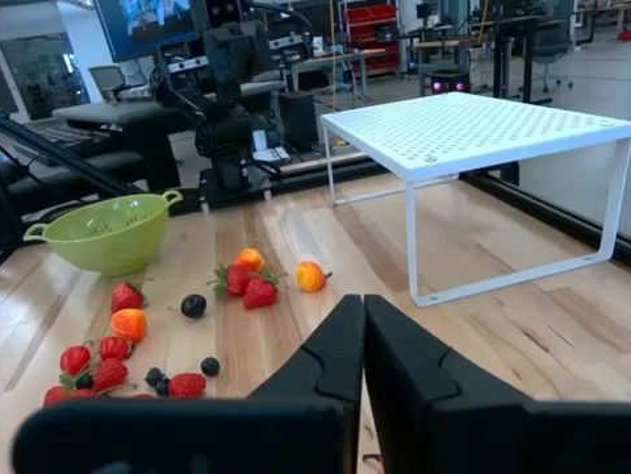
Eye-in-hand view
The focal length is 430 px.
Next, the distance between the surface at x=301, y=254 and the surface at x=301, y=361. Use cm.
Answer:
I'd say 47 centimeters.
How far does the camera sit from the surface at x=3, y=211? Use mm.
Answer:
670 millimeters.
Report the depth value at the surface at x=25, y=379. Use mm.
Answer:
I'd say 386 millimeters.
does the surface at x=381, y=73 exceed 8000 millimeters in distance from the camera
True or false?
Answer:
False
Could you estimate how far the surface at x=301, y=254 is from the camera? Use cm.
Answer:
53 centimeters or so.
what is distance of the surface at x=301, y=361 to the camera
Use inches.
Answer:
Approximately 3 inches.
